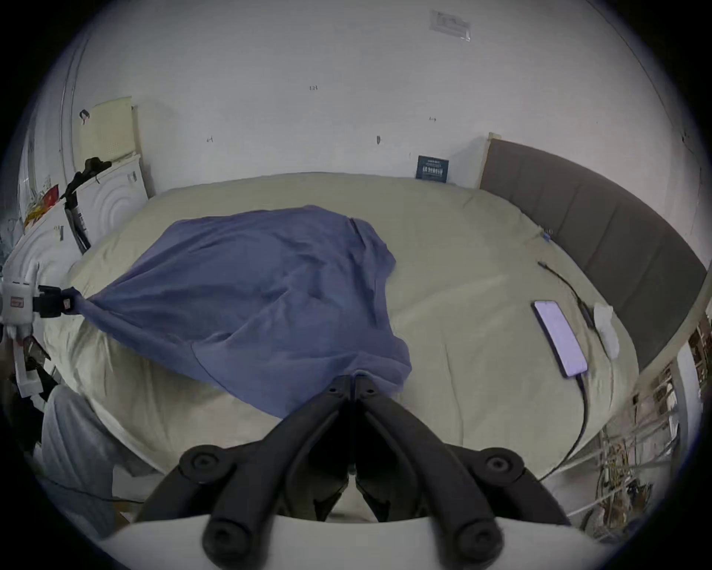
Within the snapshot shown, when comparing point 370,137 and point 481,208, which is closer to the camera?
point 481,208

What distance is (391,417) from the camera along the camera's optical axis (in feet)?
0.226

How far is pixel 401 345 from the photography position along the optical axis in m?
0.245

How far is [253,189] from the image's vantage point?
0.732 m

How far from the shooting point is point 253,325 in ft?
0.719

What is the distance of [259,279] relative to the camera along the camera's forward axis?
0.281m

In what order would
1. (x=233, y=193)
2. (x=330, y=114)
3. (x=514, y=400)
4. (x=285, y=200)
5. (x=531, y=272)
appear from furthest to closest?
(x=330, y=114)
(x=233, y=193)
(x=285, y=200)
(x=531, y=272)
(x=514, y=400)

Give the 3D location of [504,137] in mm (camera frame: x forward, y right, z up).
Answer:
(798, 843, 840)

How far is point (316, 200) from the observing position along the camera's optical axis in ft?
1.975

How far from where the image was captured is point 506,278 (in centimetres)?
35.2

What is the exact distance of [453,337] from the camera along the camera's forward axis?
10.24 inches

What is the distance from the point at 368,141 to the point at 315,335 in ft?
3.465

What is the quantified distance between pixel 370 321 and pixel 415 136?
1073mm

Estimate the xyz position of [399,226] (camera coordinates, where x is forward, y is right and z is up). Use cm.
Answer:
(48.1, 10.2, 13.9)

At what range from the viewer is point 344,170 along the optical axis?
1020 mm

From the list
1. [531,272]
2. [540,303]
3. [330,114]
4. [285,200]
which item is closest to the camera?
[540,303]

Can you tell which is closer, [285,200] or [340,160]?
[285,200]

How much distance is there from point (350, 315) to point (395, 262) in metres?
0.163

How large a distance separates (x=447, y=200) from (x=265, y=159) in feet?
3.162

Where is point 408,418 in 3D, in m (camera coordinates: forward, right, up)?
(0.069, 0.020, -0.051)

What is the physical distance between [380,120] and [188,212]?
0.957m

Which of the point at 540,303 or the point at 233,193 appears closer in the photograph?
the point at 540,303

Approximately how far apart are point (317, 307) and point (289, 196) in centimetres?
53.8
